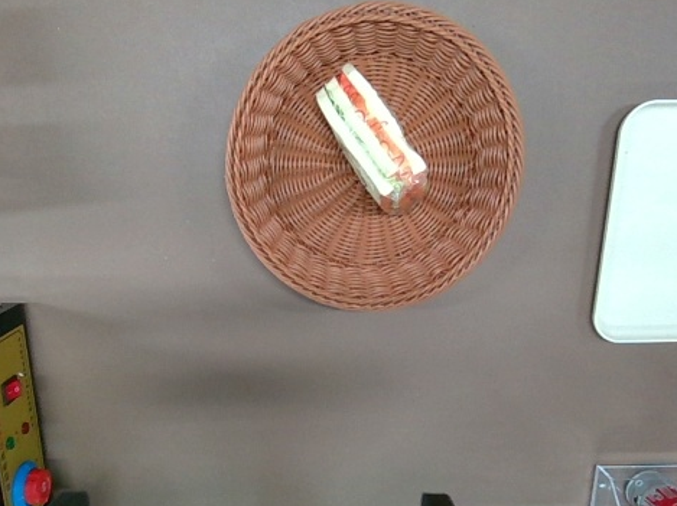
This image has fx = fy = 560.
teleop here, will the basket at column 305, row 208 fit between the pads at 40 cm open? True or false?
true
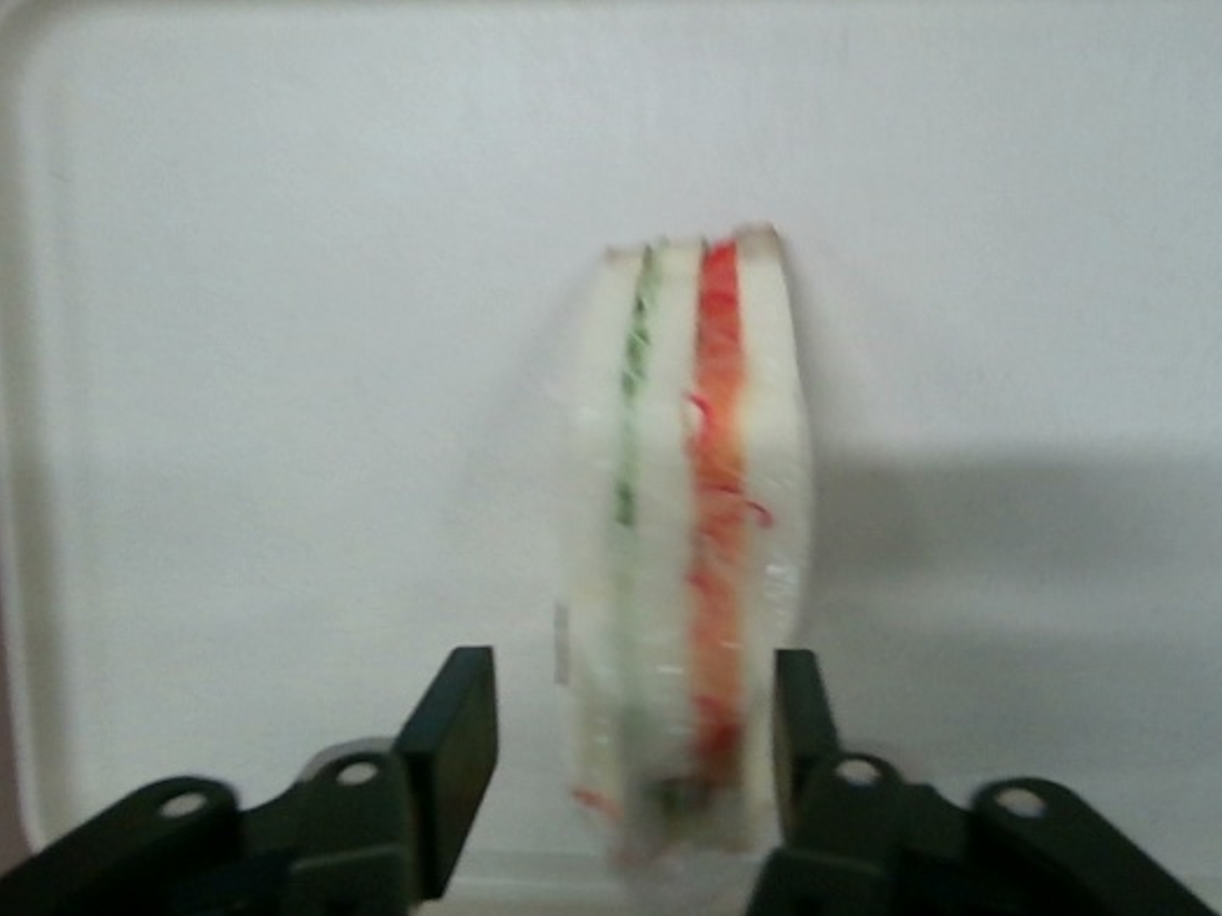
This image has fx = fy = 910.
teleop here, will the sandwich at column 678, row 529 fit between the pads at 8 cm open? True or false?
true
